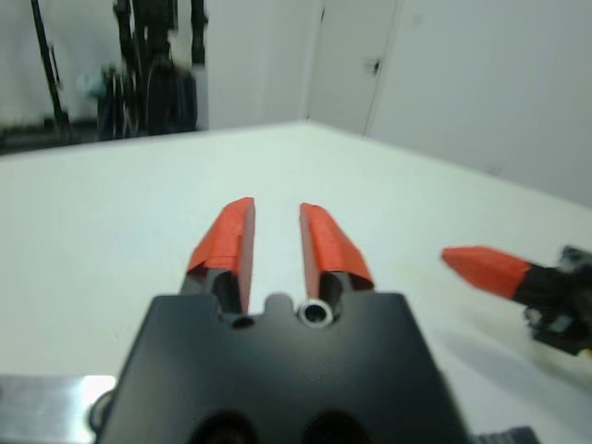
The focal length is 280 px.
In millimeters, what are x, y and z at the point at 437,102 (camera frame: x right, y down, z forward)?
(1070, -893, 1884)

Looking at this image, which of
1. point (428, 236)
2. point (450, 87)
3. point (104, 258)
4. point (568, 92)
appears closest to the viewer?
point (104, 258)

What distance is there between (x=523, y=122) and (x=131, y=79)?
8.443 feet

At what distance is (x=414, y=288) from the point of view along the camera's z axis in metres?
0.293

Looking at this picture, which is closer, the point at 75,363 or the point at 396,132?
the point at 75,363

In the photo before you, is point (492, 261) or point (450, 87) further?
point (450, 87)

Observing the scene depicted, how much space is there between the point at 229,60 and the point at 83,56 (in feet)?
3.600

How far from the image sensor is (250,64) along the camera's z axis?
242.6 cm

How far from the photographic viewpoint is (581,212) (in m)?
0.548

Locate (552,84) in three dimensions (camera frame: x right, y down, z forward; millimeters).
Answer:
(1449, -791, 1418)

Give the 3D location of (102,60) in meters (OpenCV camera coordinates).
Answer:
(-1.361, -1.328, 2.111)

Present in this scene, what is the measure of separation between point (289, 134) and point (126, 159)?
0.444 meters

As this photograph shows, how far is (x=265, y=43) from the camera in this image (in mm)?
2396

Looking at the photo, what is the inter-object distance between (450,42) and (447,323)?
2.166m

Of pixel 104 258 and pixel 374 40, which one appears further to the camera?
pixel 374 40

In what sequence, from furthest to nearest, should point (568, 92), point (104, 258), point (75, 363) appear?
point (568, 92) → point (104, 258) → point (75, 363)

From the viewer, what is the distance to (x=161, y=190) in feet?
1.344

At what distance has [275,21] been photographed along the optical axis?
7.712 ft

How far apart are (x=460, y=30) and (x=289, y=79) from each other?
1415mm

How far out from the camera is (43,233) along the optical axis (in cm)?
29.5

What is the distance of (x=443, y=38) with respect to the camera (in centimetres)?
175.0

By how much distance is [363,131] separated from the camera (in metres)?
2.386

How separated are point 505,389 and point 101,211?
439mm
